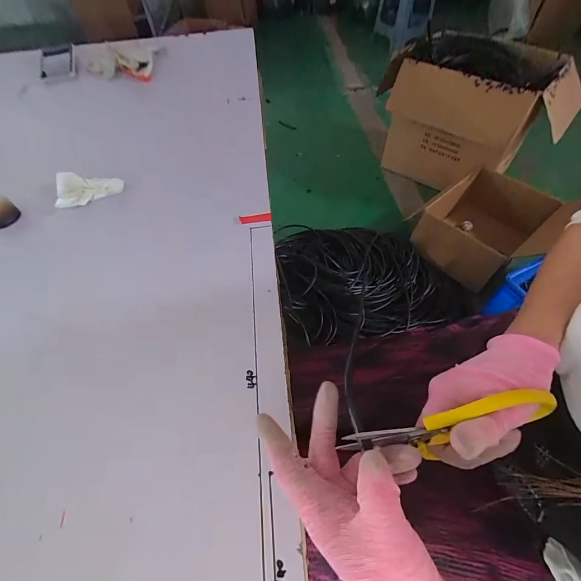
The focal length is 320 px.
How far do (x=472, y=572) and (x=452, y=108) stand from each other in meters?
1.518

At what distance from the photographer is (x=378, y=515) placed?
7.32 inches

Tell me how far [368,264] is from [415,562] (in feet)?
3.398

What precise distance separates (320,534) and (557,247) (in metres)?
0.352

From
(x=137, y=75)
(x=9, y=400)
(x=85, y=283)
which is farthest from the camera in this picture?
(x=137, y=75)

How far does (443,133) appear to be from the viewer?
142.4cm

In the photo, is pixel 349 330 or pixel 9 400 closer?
pixel 9 400

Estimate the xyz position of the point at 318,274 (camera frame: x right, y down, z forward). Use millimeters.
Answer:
(97, -55, 1079)

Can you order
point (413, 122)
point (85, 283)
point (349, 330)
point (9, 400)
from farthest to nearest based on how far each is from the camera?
point (413, 122), point (349, 330), point (85, 283), point (9, 400)

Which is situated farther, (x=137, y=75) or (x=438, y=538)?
(x=137, y=75)

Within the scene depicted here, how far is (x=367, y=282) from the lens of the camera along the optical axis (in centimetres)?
112.4

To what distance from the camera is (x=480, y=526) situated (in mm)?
315

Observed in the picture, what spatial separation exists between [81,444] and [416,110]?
1.621m

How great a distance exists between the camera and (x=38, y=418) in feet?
1.646

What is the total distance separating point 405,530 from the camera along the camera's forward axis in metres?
0.184

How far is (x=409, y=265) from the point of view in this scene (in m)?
1.188

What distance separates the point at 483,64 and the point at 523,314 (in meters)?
1.497

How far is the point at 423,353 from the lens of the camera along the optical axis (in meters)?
0.406

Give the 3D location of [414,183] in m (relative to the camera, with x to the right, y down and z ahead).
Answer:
(0.669, -0.575, 1.701)

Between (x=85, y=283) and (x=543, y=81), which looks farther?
(x=543, y=81)

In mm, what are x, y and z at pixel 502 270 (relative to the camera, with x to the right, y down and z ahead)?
(759, -72, 1129)

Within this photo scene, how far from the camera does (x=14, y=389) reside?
49.7 cm

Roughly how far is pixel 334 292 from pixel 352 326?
0.417 feet
